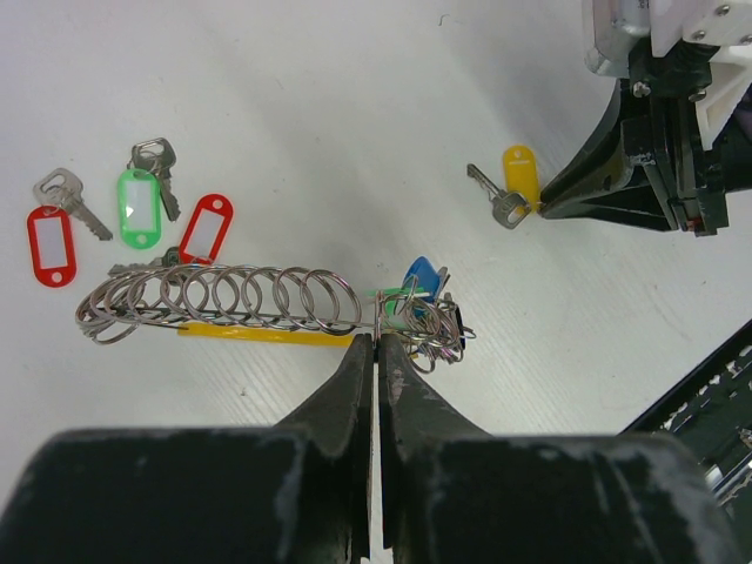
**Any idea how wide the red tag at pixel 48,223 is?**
approx. 2.4 centimeters

